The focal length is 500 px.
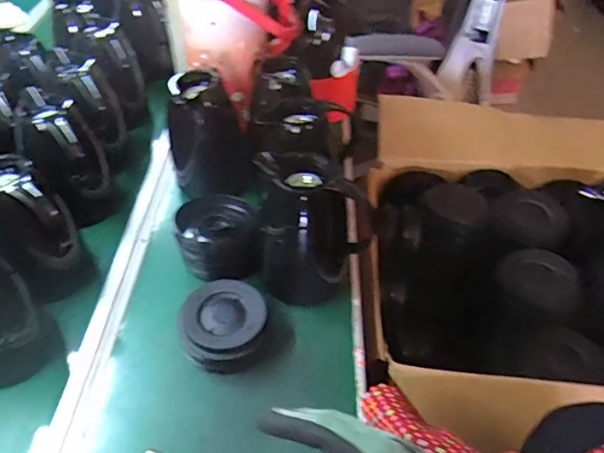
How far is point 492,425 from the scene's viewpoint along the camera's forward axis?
660 millimetres

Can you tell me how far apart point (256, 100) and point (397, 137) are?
0.52 meters

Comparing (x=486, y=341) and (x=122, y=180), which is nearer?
(x=486, y=341)

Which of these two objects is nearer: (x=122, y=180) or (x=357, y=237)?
(x=357, y=237)

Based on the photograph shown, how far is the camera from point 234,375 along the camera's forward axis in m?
0.63

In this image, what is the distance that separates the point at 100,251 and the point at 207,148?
24.8cm

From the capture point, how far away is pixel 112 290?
29.10 inches

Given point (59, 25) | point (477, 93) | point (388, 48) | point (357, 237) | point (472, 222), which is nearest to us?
point (357, 237)

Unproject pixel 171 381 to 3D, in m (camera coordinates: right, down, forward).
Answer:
(-0.169, 0.200, 0.634)

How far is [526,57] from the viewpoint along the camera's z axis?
2.34 m

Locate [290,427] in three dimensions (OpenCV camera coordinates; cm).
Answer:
(-0.9, 14.3, 35.6)

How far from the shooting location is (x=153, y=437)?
584mm

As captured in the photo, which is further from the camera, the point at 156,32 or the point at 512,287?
the point at 156,32

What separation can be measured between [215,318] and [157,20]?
2.494 ft

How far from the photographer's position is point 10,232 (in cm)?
64.8

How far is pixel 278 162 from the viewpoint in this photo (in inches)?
25.12

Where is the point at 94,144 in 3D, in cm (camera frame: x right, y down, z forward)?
(-34.3, -13.6, 80.1)

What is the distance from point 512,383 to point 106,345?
0.54 m

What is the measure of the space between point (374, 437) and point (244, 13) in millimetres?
717

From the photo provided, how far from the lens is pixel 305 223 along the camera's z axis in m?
0.67

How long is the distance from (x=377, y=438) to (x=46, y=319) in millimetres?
516

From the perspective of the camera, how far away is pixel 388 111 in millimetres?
1222

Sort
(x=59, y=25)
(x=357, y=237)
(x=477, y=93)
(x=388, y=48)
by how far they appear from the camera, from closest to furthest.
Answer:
(x=357, y=237)
(x=59, y=25)
(x=388, y=48)
(x=477, y=93)
